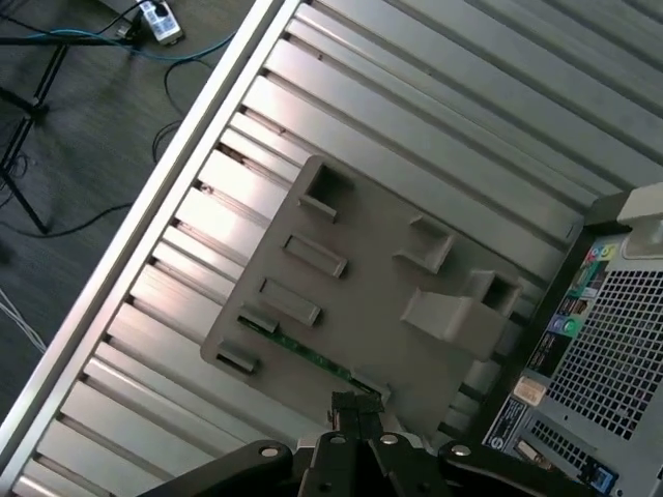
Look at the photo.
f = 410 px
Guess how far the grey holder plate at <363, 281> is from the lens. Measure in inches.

14.3

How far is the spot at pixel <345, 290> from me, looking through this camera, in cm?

36.2

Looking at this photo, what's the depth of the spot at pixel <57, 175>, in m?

1.177

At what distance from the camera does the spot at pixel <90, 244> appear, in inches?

46.5

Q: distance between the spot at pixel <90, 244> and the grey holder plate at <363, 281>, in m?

1.093

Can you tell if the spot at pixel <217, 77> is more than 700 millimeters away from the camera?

no

